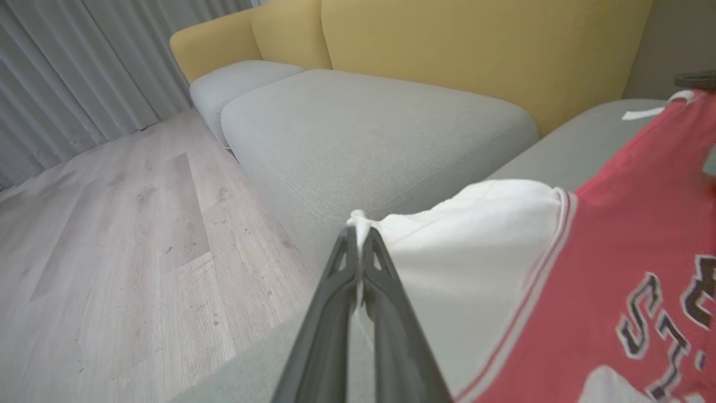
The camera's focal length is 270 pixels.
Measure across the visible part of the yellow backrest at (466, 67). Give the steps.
True span ≈ 111.1 cm
Edges: (333, 67), (630, 67)
Span in pixels = 630 - 333 = 297 px
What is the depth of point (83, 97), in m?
2.394
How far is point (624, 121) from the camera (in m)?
0.434
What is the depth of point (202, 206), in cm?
125.4
